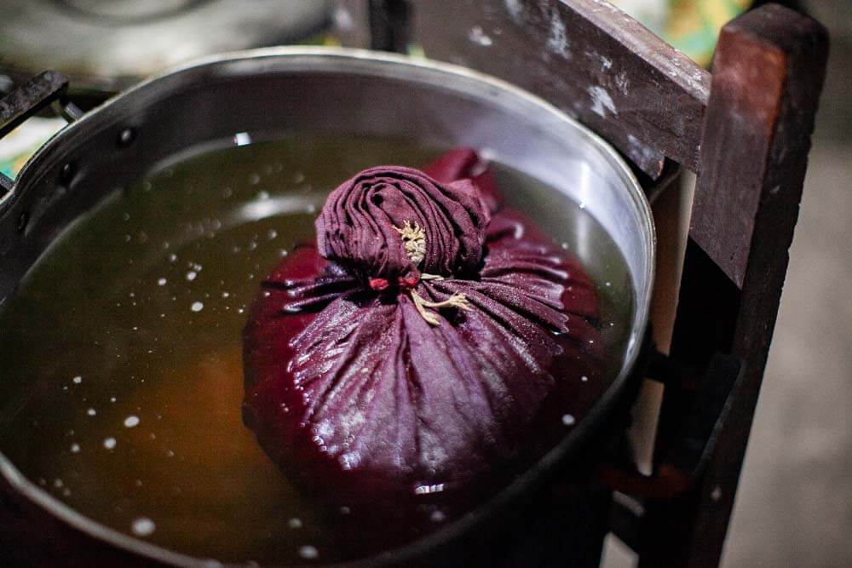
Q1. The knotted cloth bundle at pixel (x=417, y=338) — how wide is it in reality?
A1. 19.6 centimeters

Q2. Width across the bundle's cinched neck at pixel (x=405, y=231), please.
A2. 9.2 centimeters

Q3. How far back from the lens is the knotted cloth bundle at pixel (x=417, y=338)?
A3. 71.1 centimeters

